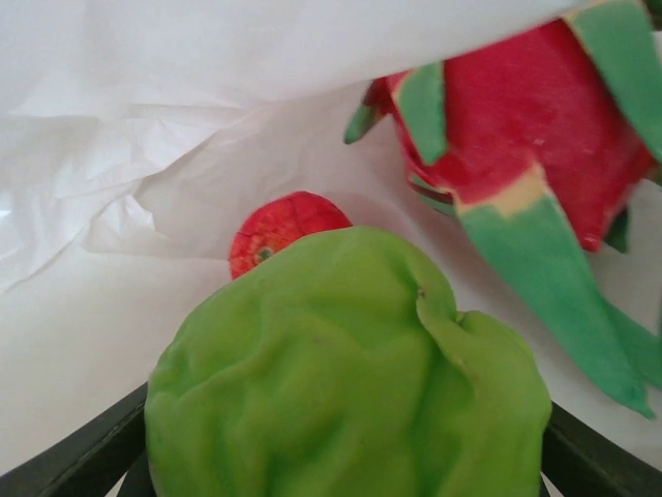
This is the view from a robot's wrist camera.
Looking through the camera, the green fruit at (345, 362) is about 71mm away.
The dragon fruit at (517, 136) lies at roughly 123mm from the camera.
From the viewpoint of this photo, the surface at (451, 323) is 76mm away.
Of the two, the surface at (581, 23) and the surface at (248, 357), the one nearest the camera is the surface at (248, 357).
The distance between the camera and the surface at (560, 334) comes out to 139mm.
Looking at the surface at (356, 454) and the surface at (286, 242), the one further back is the surface at (286, 242).
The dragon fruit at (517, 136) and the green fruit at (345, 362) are 93mm apart.
